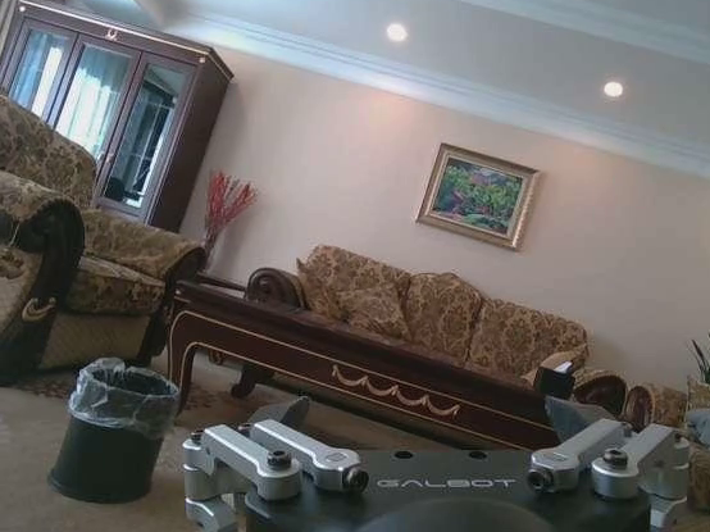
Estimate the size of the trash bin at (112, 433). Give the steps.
True span ≈ 33.6 cm
Endpoints: (89, 500), (136, 368)
Apparent span = √((136 − 89)² + (500 − 368)²) = 140 px
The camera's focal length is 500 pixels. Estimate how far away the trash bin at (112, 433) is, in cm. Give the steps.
Depth = focal length × true span / apparent span = 500 × 33.6 / 140 = 120.0 cm
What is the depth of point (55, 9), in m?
3.607
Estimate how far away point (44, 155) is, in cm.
221.4
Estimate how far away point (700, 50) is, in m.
2.784
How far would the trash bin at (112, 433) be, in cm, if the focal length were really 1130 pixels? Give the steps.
Depth = focal length × true span / apparent span = 1130 × 33.6 / 140 = 271.2 cm
